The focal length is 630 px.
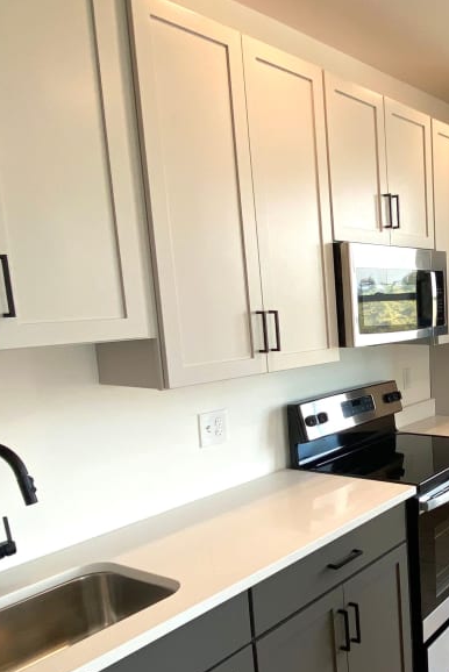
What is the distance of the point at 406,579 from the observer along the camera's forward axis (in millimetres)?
2157

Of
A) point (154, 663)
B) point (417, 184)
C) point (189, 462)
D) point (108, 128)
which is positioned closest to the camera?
point (154, 663)

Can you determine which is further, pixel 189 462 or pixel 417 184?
pixel 417 184

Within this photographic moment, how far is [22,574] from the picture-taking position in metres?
1.63

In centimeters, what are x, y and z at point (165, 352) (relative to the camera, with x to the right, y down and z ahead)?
(-16, 5, 174)

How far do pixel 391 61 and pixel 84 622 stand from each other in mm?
2627

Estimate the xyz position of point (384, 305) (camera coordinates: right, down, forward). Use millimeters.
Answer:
(642, -118, 2533)

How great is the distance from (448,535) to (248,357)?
1.17 meters

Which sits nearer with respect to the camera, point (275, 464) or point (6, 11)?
point (6, 11)

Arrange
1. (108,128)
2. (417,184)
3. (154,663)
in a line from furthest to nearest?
(417,184) > (108,128) > (154,663)

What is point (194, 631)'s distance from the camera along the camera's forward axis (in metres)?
1.40

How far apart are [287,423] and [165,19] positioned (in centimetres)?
151

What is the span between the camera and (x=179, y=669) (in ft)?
4.48

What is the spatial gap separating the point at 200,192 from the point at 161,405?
2.30ft

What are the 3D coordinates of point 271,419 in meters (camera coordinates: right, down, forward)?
(0.19, 0.34, 2.52)

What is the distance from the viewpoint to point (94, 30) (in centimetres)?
162

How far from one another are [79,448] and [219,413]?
23.6 inches

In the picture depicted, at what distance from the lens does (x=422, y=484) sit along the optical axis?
2194mm

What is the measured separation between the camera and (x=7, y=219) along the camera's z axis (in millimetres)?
1425

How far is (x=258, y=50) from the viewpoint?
6.74 feet

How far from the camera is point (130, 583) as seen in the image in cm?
161

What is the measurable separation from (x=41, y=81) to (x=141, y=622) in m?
1.22

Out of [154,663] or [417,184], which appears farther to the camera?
[417,184]
